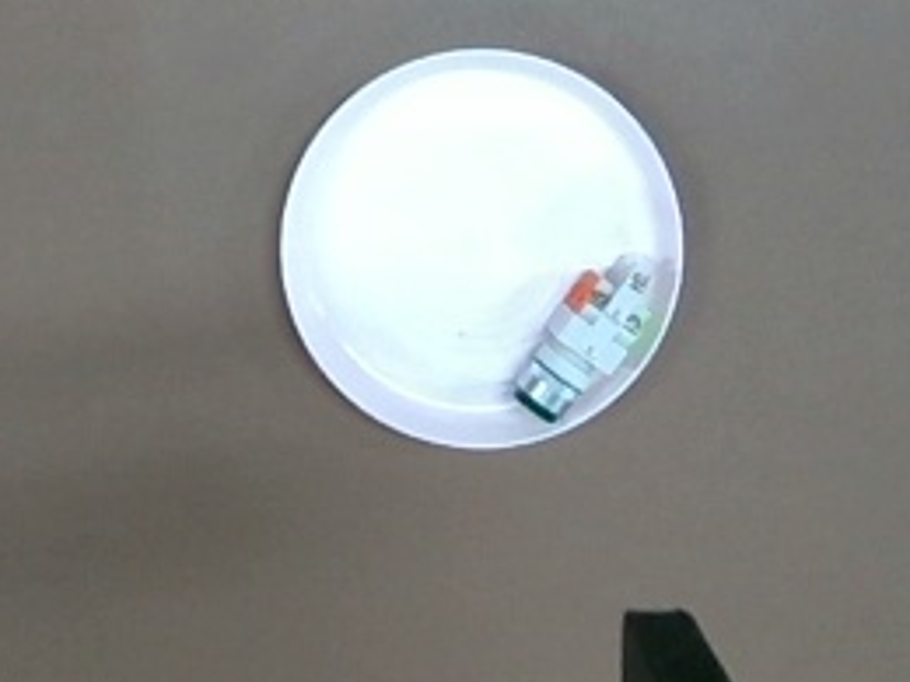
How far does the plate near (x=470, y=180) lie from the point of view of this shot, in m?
0.636m.

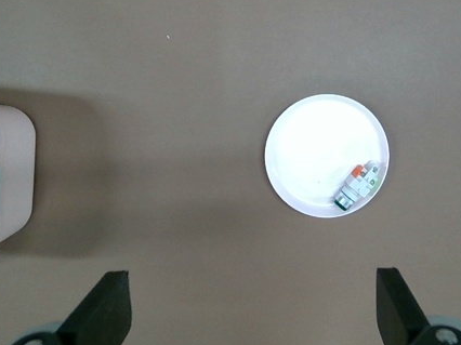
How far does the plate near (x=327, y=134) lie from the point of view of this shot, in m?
0.633m.

